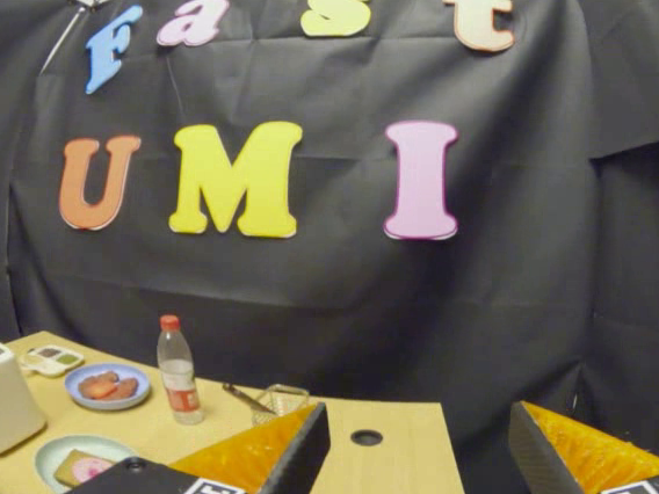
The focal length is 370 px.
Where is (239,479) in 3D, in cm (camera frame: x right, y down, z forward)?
(-3.4, 8.0, 9.0)

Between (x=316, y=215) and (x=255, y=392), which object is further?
(x=316, y=215)

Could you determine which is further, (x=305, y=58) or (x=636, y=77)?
(x=305, y=58)

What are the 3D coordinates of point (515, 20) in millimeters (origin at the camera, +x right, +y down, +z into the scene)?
(460, -732, 752)

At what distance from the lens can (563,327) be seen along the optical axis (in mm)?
729

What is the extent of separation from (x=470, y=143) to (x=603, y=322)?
579 millimetres

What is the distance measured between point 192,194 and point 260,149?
23.4 cm

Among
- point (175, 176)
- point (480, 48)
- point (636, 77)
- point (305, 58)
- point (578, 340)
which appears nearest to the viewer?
point (636, 77)

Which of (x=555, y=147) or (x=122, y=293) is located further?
(x=122, y=293)

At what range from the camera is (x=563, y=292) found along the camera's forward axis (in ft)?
2.409

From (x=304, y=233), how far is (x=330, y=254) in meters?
0.086

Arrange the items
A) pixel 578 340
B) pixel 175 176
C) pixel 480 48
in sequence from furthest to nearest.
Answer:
pixel 175 176
pixel 480 48
pixel 578 340

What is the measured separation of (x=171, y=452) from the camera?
1.643ft

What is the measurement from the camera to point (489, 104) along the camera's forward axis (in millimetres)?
773

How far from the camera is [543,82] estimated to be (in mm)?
742

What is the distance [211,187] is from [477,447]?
1053 millimetres

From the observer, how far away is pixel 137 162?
0.986 metres

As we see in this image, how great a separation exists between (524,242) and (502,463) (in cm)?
71.3

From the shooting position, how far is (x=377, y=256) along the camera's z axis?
0.858 metres

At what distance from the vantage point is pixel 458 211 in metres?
0.815

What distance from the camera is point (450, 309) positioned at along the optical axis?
0.840m

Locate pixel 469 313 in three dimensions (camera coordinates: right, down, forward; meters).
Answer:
(0.323, 0.184, 0.825)

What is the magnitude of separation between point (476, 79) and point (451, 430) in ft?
3.434
